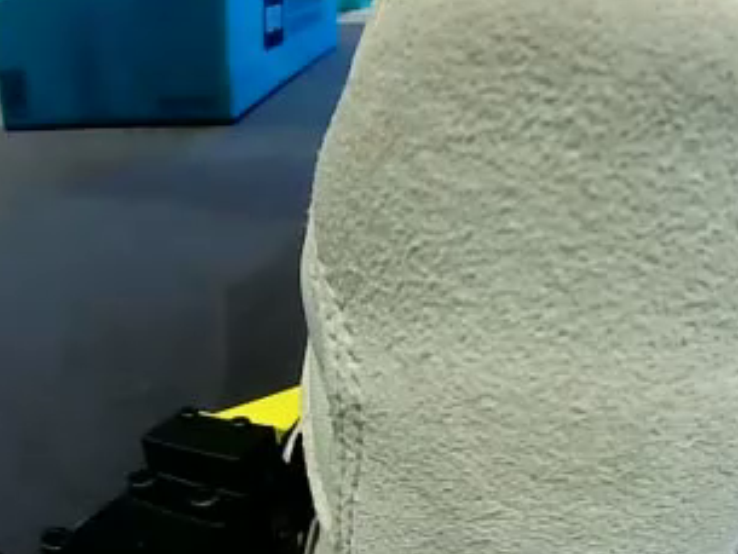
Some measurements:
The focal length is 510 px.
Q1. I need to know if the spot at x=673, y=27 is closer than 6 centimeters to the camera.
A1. yep

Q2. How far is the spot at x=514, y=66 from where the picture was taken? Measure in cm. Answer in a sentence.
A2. The spot at x=514, y=66 lies at roughly 4.0 centimeters from the camera.

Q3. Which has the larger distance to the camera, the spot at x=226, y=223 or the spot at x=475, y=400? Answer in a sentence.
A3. Comparing the spot at x=226, y=223 with the spot at x=475, y=400, the object at greater depth is the spot at x=226, y=223.

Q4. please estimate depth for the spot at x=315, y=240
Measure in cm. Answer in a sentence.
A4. The z-distance from the camera to the spot at x=315, y=240 is 5.5 centimeters.

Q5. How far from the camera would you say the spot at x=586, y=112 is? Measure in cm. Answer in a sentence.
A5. The image puts the spot at x=586, y=112 at a depth of 3.9 centimeters.

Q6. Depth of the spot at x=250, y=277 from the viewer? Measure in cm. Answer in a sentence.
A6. Looking through the camera, the spot at x=250, y=277 is about 21.5 centimeters away.

